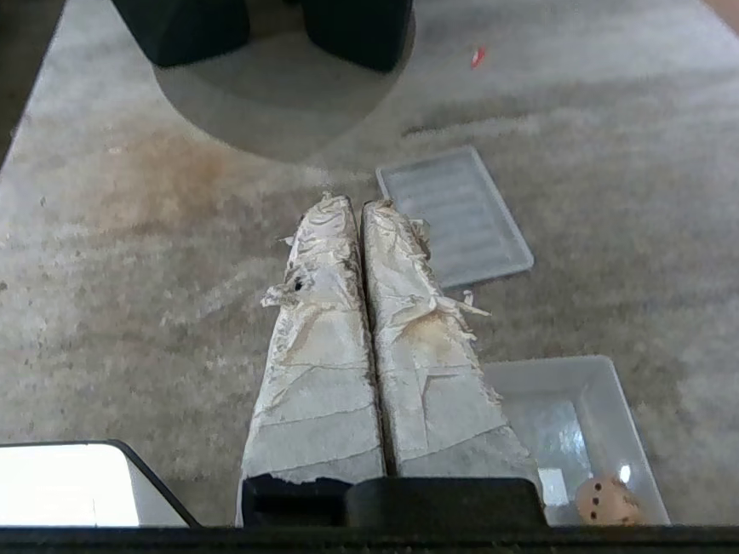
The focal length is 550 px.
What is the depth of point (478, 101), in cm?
108.3
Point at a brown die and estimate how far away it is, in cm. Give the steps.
Location: (606, 502)
Edge pixels: (575, 500), (638, 500)
Span in pixels = 638 − 575 = 63 px
True span ≈ 6.6 cm
Distance = focal length × true span ÷ span in pixels = 550 × 6.6 ÷ 63 = 57.6 cm
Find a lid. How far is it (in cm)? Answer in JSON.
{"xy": [455, 211], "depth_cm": 92.1}
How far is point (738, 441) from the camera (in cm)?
66.3
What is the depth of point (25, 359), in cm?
84.7
